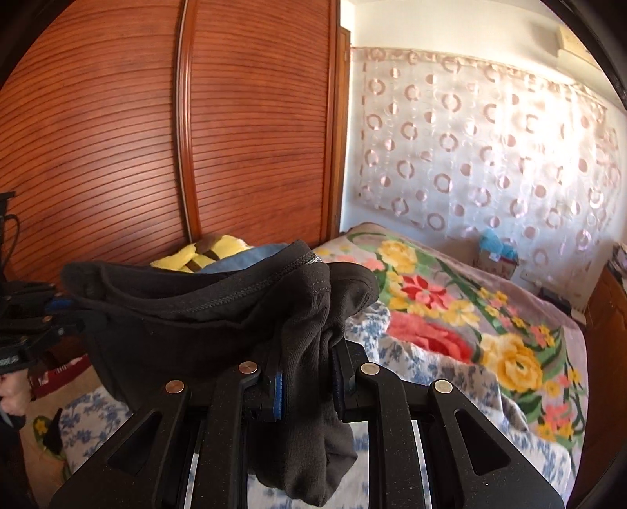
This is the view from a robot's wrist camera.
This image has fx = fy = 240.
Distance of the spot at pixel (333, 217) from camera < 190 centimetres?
Yes

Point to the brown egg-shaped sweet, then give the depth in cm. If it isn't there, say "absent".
absent

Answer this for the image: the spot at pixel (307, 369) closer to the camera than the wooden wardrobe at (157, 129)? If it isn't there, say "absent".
Yes

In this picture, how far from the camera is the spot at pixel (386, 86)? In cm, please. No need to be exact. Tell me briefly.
Around 150 centimetres.

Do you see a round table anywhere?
No

